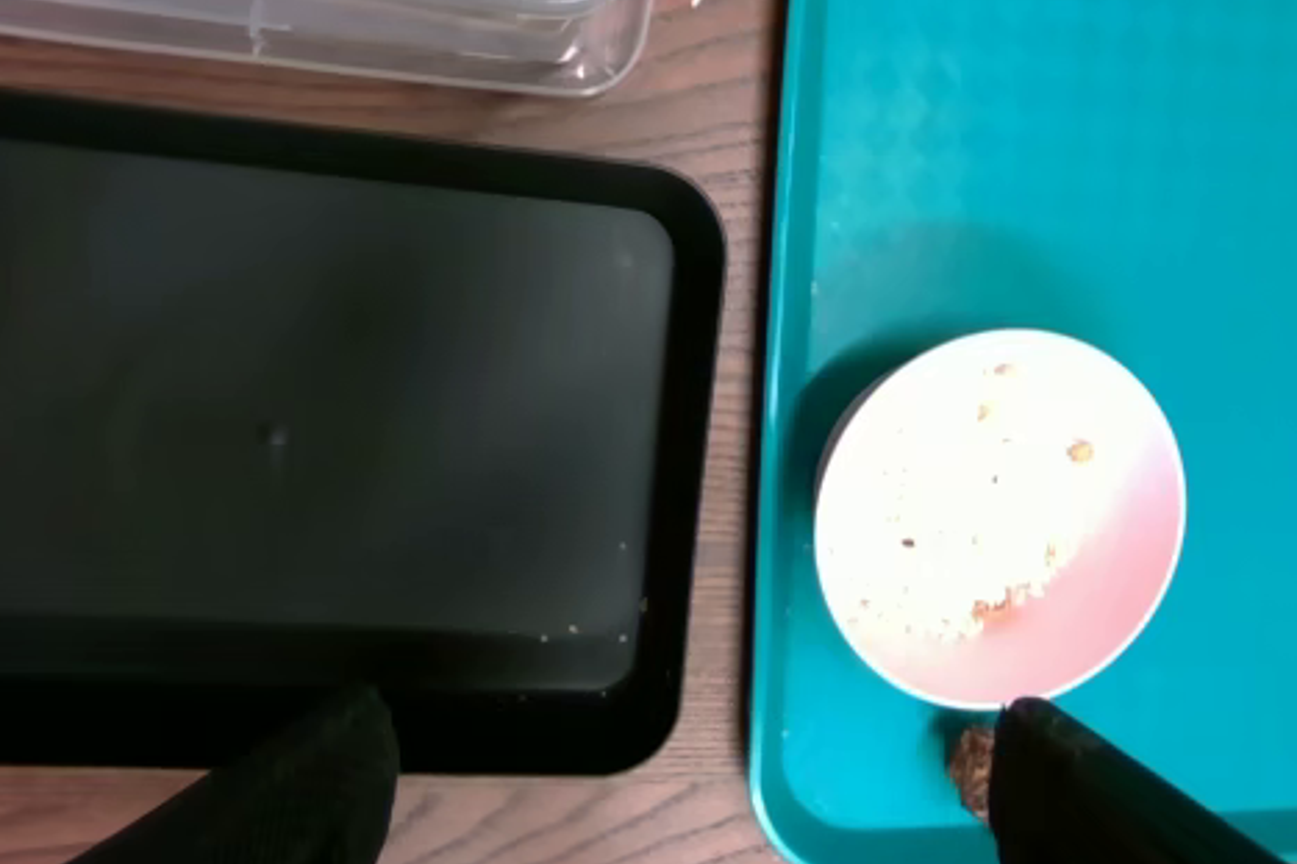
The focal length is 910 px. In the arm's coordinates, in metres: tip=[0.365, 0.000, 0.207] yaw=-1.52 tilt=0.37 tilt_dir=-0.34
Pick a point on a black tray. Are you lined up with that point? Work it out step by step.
Black tray: pixel (270, 393)
Going straight down, the gripper lands at: (602, 440)
Offset right in the image ≈ -0.104 m
Offset up in the image ≈ 0.016 m
Image right, in the arm's axes = (cos(yaw), sin(yaw)) = (cos(-1.52), sin(-1.52)) = (0.051, -0.999)
Image up, in the arm's axes = (-sin(yaw), cos(yaw)) = (0.999, 0.051)
Move = offset right * image right + offset up * image up = -0.104 * (0.051, -0.999) + 0.016 * (0.999, 0.051) = (0.011, 0.105) m
Goal = tip + move = (0.365, 0.000) + (0.011, 0.105) = (0.376, 0.105) m
Length of the move = sqrt(0.011^2 + 0.105^2) = 0.106 m
Lined up (within 0.02 m)? 0.106 >= 0.02, so no
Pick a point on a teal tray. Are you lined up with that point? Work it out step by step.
Teal tray: pixel (1142, 115)
Going straight down, the gripper lands at: (602, 440)
Offset right in the image ≈ 0.188 m
Offset up in the image ≈ 0.114 m
Image right, in the arm's axes = (cos(yaw), sin(yaw)) = (cos(-1.52), sin(-1.52)) = (0.051, -0.999)
Image up, in the arm's axes = (-sin(yaw), cos(yaw)) = (0.999, 0.051)
Move = offset right * image right + offset up * image up = 0.188 * (0.051, -0.999) + 0.114 * (0.999, 0.051) = (0.123, -0.182) m
Goal = tip + move = (0.365, 0.000) + (0.123, -0.182) = (0.488, -0.182) m
Length of the move = sqrt(0.123^2 + (-0.182)^2) = 0.220 m
Lined up (within 0.02 m)? 0.220 >= 0.02, so no
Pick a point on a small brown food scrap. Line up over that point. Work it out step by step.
Small brown food scrap: pixel (967, 757)
Going straight down, the gripper lands at: (602, 440)
Offset right in the image ≈ 0.129 m
Offset up in the image ≈ -0.114 m
Image right, in the arm's axes = (cos(yaw), sin(yaw)) = (cos(-1.52), sin(-1.52)) = (0.051, -0.999)
Image up, in the arm's axes = (-sin(yaw), cos(yaw)) = (0.999, 0.051)
Move = offset right * image right + offset up * image up = 0.129 * (0.051, -0.999) + (-0.114) * (0.999, 0.051) = (-0.107, -0.135) m
Goal = tip + move = (0.365, 0.000) + (-0.107, -0.135) = (0.258, -0.135) m
Length of the move = sqrt((-0.107)^2 + (-0.135)^2) = 0.172 m
Lined up already (within 0.02 m)? 0.172 >= 0.02, so no
